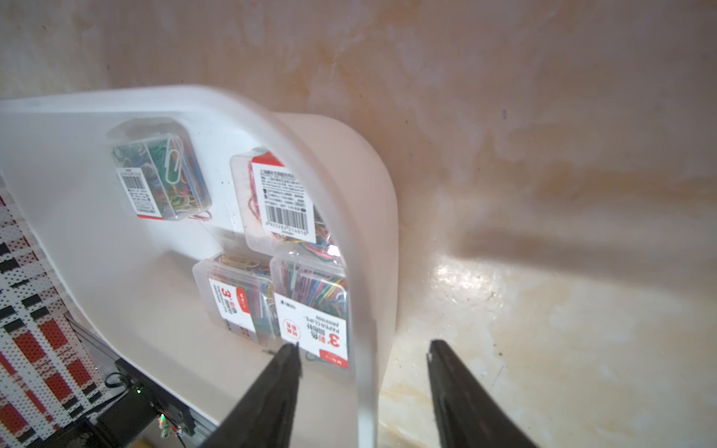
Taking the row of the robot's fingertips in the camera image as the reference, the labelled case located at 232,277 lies above it.
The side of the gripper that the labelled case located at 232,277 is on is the left.
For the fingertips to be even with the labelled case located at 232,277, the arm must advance 0.07 meters.
